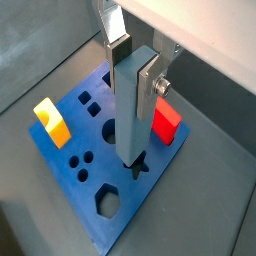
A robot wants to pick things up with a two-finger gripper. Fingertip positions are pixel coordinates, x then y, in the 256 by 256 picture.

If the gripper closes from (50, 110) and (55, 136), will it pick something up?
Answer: No

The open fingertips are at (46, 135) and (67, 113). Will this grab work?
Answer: Yes

